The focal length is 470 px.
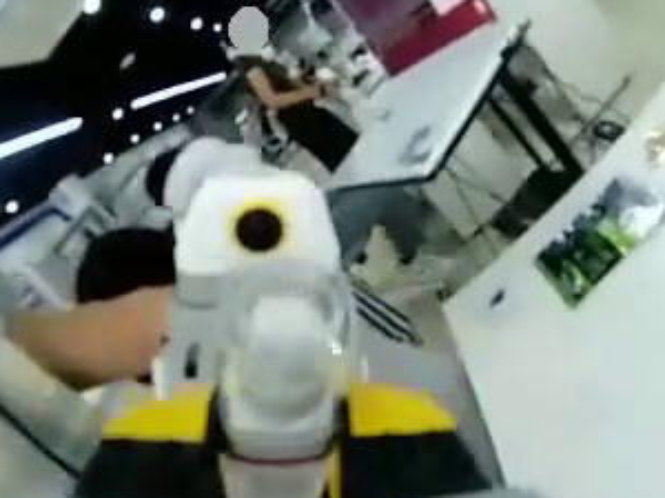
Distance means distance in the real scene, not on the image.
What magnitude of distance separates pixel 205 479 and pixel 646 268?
423 millimetres

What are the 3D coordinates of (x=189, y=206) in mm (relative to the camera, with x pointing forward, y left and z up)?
(214, 68, 19)

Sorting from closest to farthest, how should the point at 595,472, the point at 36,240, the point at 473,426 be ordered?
the point at 595,472, the point at 473,426, the point at 36,240

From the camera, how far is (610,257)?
40.4cm

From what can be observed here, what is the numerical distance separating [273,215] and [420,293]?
176.3 centimetres

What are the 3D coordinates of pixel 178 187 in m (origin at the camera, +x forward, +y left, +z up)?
(0.220, 0.076, 0.030)

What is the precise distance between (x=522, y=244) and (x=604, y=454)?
31.2 centimetres

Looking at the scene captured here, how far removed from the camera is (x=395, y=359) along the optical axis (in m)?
0.465

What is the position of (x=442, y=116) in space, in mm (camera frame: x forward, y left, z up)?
(533, -135, 157)

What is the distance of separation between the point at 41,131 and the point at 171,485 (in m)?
5.085

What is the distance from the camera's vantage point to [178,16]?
4.582 meters

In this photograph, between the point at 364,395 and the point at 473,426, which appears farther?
the point at 473,426

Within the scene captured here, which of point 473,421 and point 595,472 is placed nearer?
point 595,472

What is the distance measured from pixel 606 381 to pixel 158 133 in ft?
19.349

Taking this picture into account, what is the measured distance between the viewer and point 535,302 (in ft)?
1.513

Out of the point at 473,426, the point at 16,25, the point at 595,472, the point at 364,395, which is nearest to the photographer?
the point at 364,395

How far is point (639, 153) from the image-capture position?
1.501ft

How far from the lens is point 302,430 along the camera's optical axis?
11.0 centimetres

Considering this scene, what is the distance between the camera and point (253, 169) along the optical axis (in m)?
0.220

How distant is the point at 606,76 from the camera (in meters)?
1.769

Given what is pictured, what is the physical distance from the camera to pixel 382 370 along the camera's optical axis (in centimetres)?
44.3

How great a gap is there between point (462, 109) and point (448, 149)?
55mm
